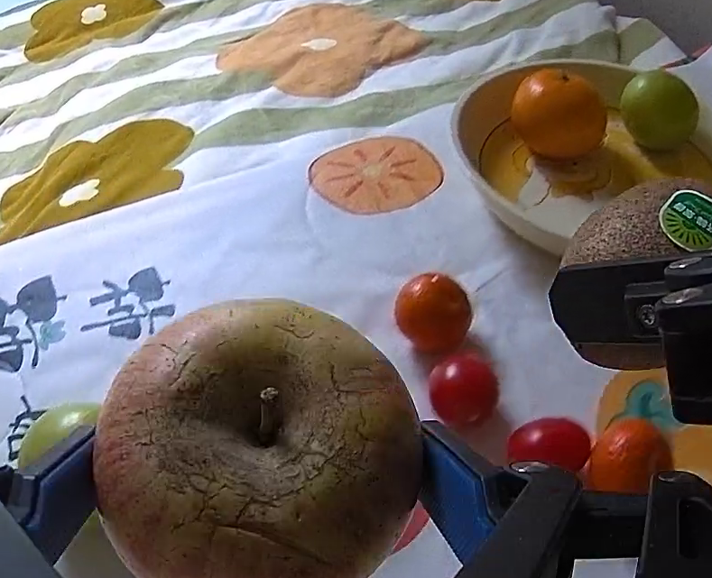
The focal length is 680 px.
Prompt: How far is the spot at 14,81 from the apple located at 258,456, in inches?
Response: Somewhere around 42.3 inches.

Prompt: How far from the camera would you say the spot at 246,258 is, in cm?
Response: The depth is 37.4 centimetres.

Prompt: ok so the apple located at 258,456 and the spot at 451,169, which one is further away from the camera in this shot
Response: My answer is the spot at 451,169.

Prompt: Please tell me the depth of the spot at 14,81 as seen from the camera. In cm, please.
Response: That's 96.9 centimetres.

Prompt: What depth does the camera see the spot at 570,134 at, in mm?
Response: I'd estimate 384 millimetres.

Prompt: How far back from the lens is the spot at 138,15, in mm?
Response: 1049 millimetres.

